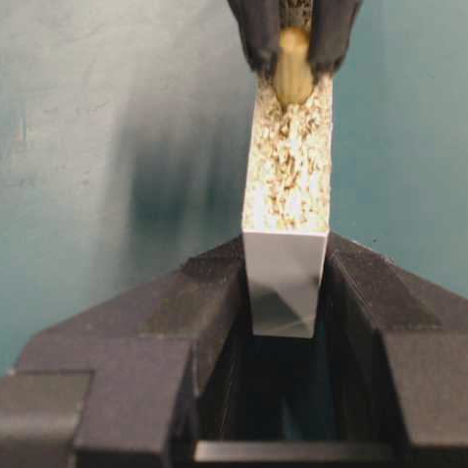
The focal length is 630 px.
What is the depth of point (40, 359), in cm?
7.5
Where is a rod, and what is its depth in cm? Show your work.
Location: (294, 70)
Endpoints: (285, 29), (296, 103)
Size in pixels = √((296 − 285)² + (103 − 29)²) = 75 px
Physical size ≈ 1.4 cm
Depth = focal length × physical size ÷ size in pixels = 630 × 1.4 ÷ 75 = 11.8 cm
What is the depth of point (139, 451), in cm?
6.2
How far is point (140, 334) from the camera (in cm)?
8.0
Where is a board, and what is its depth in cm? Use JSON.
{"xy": [288, 167], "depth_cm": 11.8}
